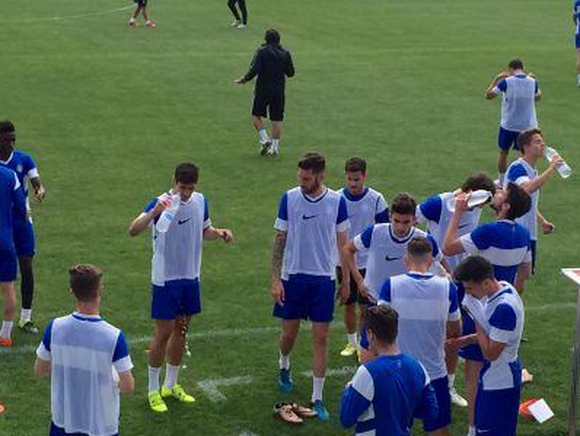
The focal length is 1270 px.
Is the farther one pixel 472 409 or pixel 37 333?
pixel 37 333

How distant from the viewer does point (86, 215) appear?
49.6 ft

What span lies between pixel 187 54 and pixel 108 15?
19.7 feet

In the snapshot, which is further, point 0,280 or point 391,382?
point 0,280

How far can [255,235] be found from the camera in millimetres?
14624

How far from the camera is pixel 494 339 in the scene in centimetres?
793

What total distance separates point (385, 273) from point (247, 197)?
645cm

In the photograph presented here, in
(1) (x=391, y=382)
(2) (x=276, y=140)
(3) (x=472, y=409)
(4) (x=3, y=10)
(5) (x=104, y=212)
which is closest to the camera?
(1) (x=391, y=382)

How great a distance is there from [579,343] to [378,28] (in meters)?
23.0

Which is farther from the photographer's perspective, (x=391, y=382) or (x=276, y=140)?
(x=276, y=140)

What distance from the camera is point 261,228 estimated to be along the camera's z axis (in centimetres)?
1490

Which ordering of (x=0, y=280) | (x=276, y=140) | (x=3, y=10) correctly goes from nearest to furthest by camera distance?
(x=0, y=280), (x=276, y=140), (x=3, y=10)

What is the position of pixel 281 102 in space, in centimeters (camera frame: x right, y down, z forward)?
(-12, -164, 1828)

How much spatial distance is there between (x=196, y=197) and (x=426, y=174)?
7.76 metres

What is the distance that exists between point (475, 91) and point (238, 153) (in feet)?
21.1

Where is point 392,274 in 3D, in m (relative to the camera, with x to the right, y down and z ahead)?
(0.79, 0.44, 9.84)

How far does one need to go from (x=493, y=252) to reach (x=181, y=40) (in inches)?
754

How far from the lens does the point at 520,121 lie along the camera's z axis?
1678 centimetres

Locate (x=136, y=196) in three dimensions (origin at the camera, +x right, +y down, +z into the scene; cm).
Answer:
(-193, -27, 1596)

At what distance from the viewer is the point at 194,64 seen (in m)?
25.0

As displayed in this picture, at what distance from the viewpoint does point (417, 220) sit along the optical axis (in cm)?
1166

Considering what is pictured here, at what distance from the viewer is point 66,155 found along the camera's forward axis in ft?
58.6

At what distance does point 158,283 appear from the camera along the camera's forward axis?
9.91m
